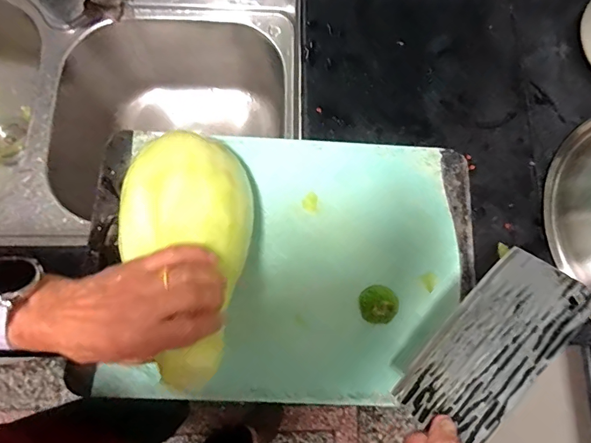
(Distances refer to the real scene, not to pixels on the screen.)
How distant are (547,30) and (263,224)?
471mm

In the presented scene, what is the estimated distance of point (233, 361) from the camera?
0.456 metres

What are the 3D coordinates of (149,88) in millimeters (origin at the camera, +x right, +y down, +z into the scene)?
(-252, -230, 759)

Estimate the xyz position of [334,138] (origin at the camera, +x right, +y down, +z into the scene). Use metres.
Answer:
(0.049, -0.102, 0.528)

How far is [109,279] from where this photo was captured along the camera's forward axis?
351mm

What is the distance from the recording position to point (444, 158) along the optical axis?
0.517 m

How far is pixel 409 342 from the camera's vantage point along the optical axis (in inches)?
18.05

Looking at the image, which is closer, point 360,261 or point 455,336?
point 455,336

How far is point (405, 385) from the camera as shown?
0.380 meters

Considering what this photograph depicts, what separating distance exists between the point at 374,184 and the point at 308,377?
22.9 centimetres

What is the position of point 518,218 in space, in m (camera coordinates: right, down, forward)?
(0.269, -0.004, 0.507)

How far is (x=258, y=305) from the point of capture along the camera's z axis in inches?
18.70

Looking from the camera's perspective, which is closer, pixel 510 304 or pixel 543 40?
pixel 510 304

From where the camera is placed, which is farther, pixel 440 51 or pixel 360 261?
pixel 440 51

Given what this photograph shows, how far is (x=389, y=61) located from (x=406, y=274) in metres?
0.287

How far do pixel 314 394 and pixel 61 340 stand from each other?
0.802 ft

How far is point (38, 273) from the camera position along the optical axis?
34.1cm

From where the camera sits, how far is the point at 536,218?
0.505 meters

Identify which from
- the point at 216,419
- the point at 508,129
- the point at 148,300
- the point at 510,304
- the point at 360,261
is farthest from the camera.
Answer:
the point at 216,419

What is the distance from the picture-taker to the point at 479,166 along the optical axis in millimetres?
525

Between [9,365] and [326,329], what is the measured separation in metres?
1.103

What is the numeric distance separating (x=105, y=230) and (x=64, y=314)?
173 mm

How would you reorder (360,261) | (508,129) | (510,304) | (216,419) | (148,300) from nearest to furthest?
(148,300)
(510,304)
(360,261)
(508,129)
(216,419)
